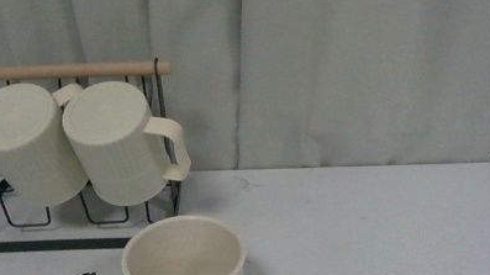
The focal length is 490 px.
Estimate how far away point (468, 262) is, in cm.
48.2
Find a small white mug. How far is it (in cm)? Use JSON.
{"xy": [15, 123], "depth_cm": 41.3}
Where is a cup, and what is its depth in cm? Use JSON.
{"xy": [183, 262], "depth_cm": 43.2}
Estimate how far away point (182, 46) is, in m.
0.519
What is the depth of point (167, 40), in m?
0.506
